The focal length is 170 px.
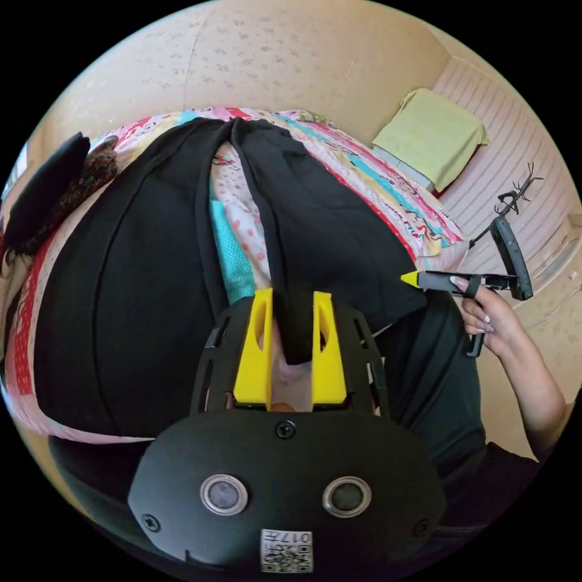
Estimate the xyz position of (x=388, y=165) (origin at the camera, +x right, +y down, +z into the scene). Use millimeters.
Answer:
(611, -834, 795)

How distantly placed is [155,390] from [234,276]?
132mm

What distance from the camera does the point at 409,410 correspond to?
242mm

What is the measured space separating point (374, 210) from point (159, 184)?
0.438 m

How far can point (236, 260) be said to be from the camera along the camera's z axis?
0.548 feet

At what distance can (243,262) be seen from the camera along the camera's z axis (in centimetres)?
16.7

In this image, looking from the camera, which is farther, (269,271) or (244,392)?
(269,271)

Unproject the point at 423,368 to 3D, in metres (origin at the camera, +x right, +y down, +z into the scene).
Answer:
(0.258, 0.140, 0.260)

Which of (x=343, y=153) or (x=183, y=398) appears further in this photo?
(x=343, y=153)

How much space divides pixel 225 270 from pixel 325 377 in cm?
14.0

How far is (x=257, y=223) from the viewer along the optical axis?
193 mm

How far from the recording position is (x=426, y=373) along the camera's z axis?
0.819 ft

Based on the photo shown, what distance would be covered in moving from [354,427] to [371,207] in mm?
429

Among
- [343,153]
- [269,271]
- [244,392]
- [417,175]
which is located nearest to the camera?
[244,392]

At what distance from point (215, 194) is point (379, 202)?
0.413m

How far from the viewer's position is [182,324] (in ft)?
0.439

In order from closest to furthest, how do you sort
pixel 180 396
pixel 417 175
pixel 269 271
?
1. pixel 180 396
2. pixel 269 271
3. pixel 417 175

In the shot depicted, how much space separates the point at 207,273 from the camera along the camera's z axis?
0.501 ft

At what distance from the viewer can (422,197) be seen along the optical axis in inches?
27.16

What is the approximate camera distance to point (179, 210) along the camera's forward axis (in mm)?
181

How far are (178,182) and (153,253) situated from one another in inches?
6.18

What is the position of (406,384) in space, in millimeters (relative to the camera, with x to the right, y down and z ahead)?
(237, 180, 282)

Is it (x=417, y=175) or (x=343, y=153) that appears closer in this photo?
(x=343, y=153)
